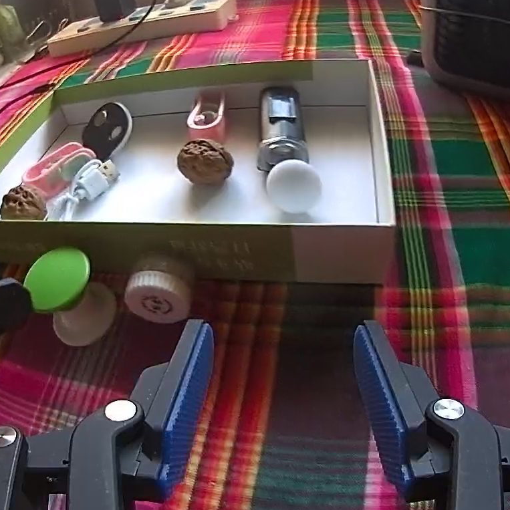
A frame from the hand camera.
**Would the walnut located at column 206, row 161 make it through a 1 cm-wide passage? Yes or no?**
No.

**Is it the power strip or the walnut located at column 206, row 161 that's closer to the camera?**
walnut

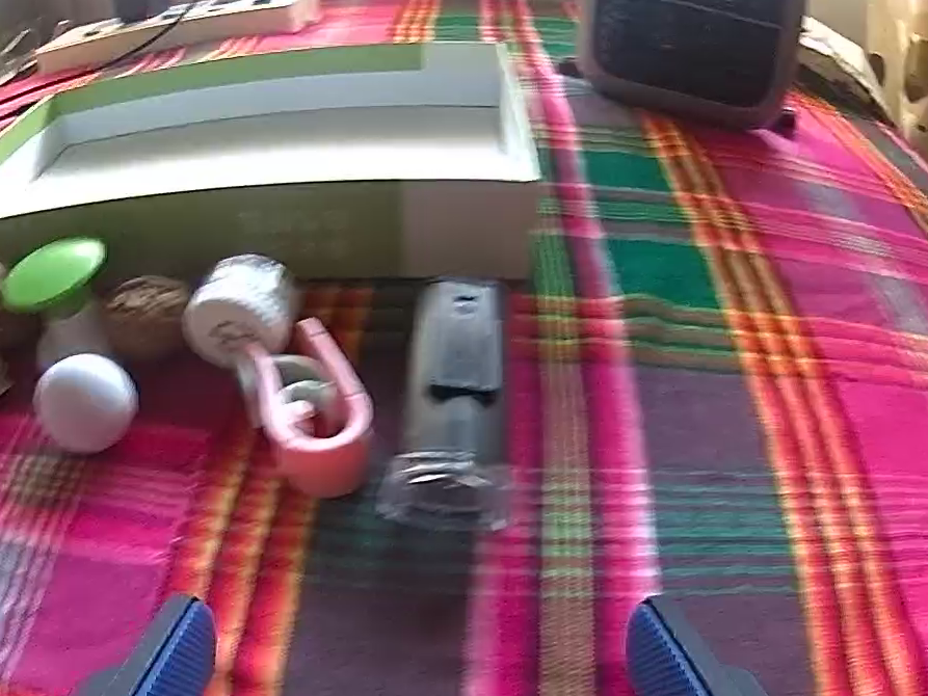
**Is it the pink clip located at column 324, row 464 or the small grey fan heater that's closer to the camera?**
pink clip

